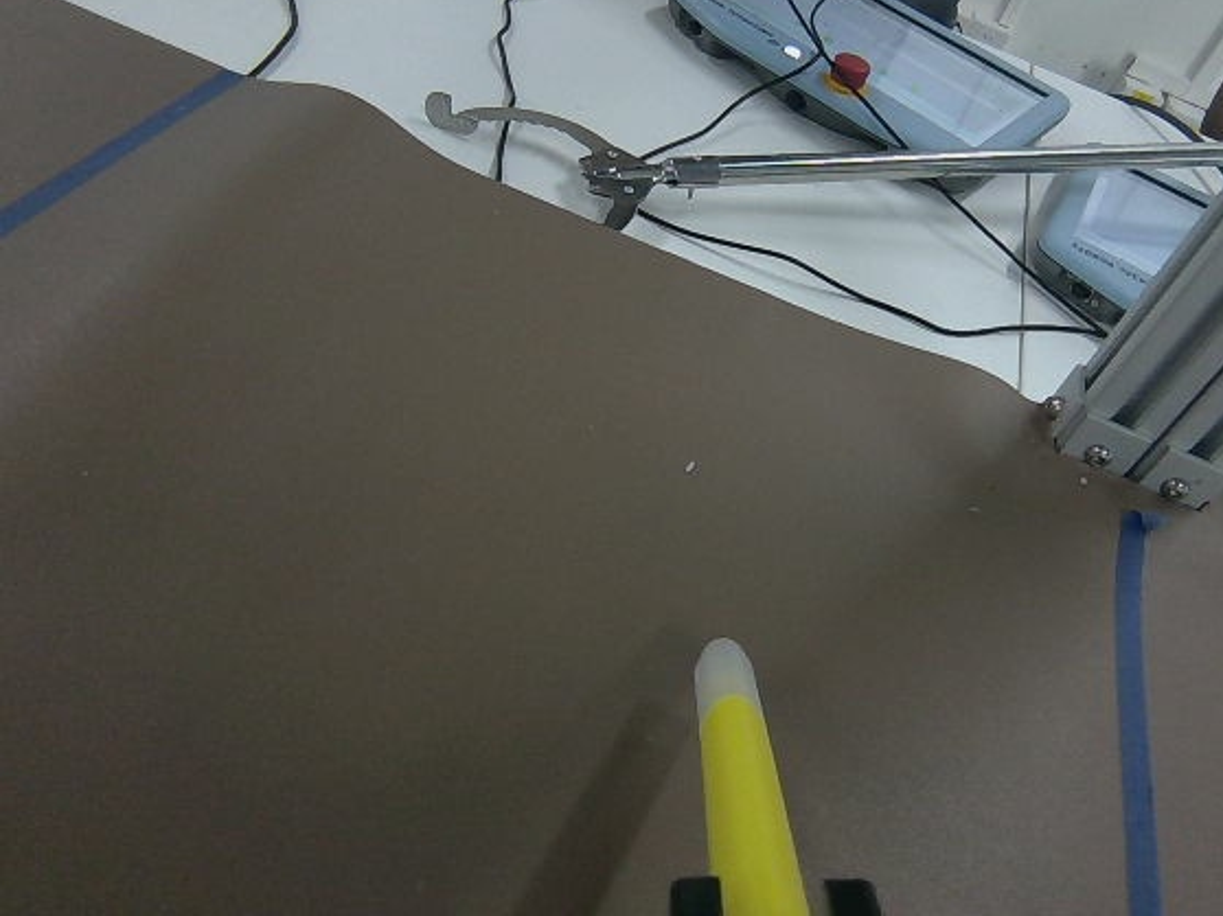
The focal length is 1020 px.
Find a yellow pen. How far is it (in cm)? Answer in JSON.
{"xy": [748, 822], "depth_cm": 18.7}
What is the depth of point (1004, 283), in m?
0.70
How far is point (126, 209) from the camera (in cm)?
34.9
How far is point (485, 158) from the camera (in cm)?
62.3
